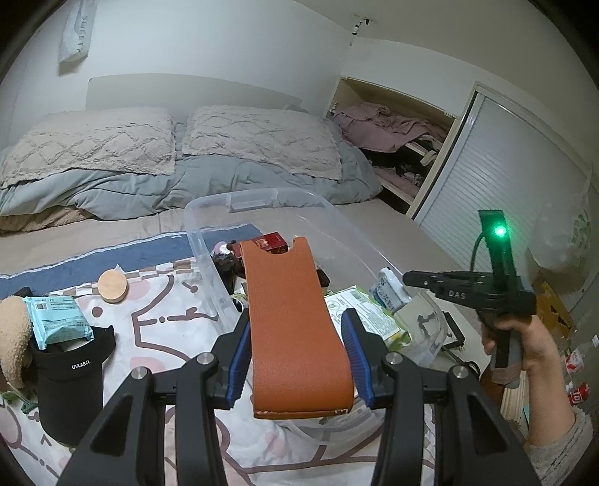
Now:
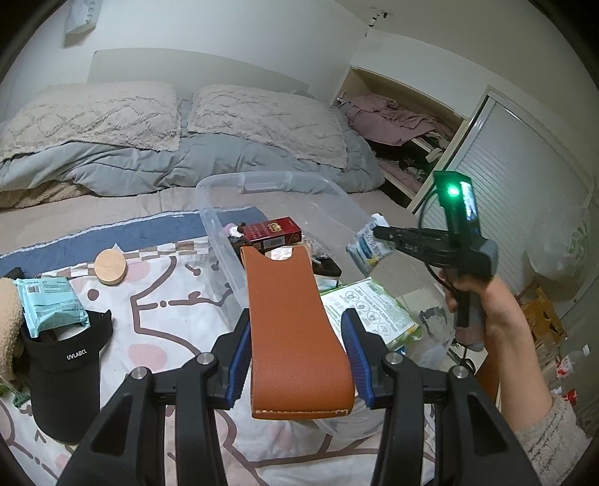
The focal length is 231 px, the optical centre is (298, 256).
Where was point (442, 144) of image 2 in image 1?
[436, 146]
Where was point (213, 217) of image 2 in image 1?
[200, 237]
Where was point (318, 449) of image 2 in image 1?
[312, 457]
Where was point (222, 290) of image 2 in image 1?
[217, 305]
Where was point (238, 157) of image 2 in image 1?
[232, 176]
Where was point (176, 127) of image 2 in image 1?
[171, 150]
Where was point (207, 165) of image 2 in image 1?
[202, 186]
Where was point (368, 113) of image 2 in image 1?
[361, 122]
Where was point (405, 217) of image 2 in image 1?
[404, 223]
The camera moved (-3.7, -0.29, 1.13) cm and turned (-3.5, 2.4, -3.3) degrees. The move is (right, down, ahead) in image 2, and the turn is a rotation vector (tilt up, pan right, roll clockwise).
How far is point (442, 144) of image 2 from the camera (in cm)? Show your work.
Same point in image 1: (436, 146)
Lens distortion: too large to triangulate
Estimated depth ≈ 89.4 cm
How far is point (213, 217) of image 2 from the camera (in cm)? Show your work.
Same point in image 1: (200, 237)
Lens distortion: too large to triangulate
Estimated depth ≈ 26.2 cm
